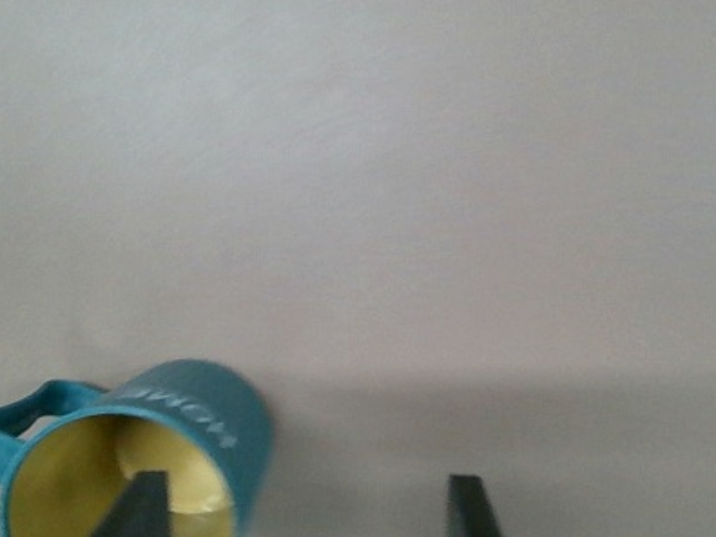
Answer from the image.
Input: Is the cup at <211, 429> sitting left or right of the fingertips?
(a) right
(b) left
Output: b
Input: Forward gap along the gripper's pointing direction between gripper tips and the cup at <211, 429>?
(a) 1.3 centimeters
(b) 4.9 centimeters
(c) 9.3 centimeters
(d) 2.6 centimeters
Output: c
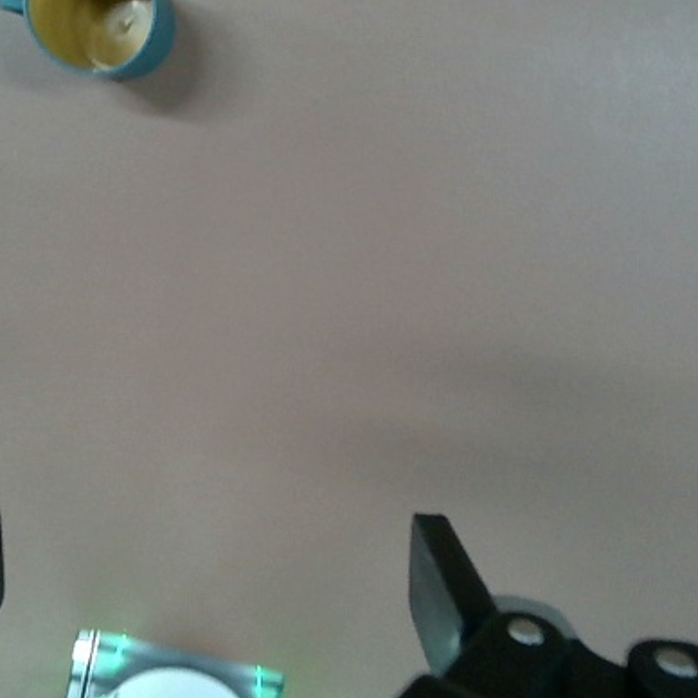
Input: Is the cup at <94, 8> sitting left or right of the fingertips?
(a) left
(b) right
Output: a
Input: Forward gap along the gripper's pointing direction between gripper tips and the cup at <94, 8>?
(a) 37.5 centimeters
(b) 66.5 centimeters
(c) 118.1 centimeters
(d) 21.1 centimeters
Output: a
